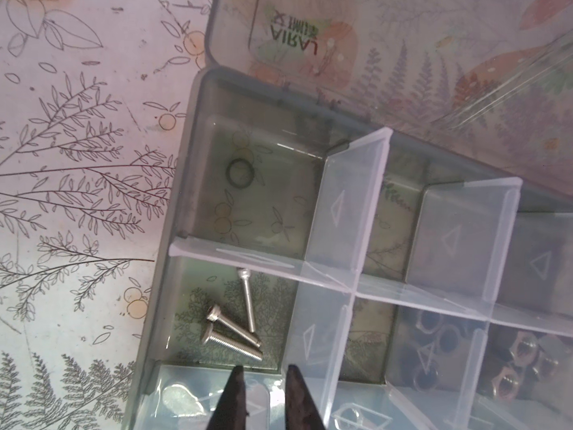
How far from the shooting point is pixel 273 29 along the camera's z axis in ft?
0.49

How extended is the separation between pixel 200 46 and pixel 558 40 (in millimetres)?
247

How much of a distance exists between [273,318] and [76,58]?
158mm

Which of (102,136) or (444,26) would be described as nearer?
(102,136)

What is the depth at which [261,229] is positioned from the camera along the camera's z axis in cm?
15.1

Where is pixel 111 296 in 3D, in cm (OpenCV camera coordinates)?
(-8.9, 3.9, 13.2)

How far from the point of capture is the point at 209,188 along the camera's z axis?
143 mm

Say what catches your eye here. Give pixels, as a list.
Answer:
- thin black ring [239, 173]

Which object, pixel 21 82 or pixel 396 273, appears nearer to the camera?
pixel 21 82

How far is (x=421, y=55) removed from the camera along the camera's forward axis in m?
0.18

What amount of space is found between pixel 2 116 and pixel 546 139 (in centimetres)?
32.9

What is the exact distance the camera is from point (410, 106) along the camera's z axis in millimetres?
177

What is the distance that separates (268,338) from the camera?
6.05 inches

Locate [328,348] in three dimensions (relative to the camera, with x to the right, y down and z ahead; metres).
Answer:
(0.017, 0.051, 0.112)

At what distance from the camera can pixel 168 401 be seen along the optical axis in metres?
0.13

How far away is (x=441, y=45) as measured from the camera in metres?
0.18

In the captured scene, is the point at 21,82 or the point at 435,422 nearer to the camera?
the point at 21,82
